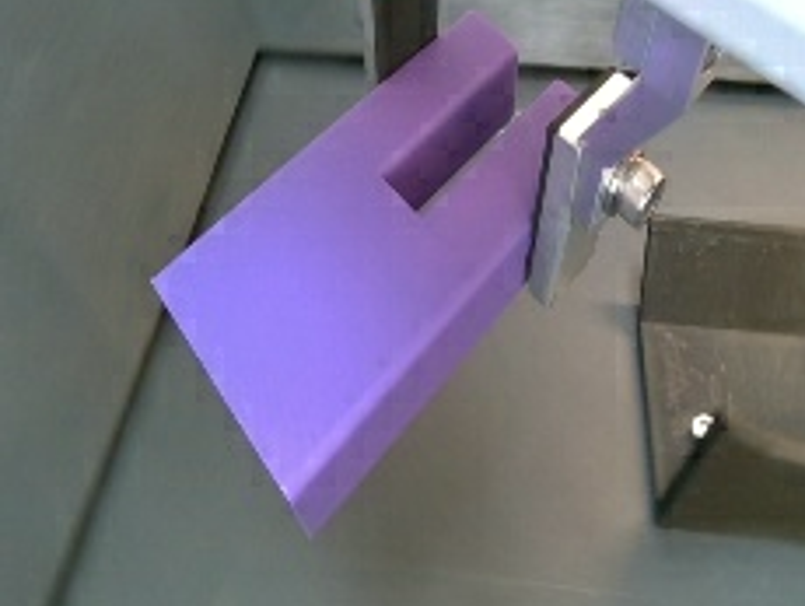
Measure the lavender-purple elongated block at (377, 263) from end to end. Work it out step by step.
True span: about 10.6 cm
Edges: (233, 409), (557, 84)
Apparent span = sqrt((557 - 233)^2 + (409 - 84)^2) = 459 px
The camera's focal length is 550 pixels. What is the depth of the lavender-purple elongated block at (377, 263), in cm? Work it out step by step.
Distance from the camera = focal length * true span / apparent span = 550 * 10.6 / 459 = 12.7 cm
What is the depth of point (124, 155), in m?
0.29
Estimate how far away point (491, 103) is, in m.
0.16
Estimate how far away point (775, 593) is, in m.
0.23
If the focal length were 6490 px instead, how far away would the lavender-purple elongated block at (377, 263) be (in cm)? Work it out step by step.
Distance from the camera = focal length * true span / apparent span = 6490 * 10.6 / 459 = 149.9 cm
